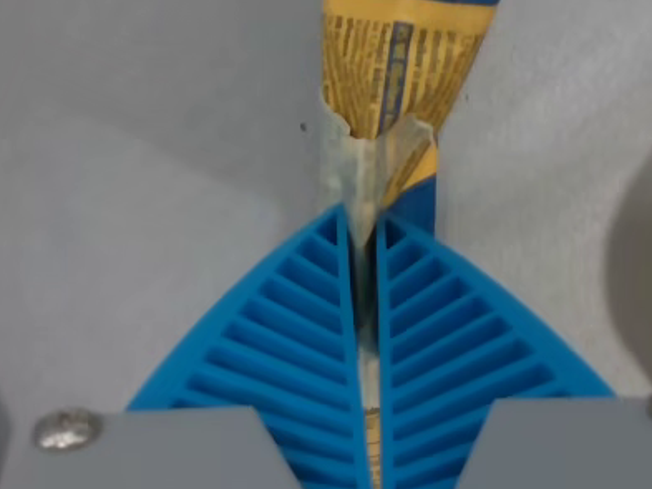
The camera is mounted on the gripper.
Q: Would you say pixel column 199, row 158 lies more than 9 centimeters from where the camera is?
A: yes
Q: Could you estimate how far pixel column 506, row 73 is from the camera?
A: 21.2 centimeters
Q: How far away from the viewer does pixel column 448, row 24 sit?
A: 16.8 centimeters
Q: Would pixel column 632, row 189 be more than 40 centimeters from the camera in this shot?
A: no
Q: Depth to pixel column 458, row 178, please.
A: 22.2 centimeters
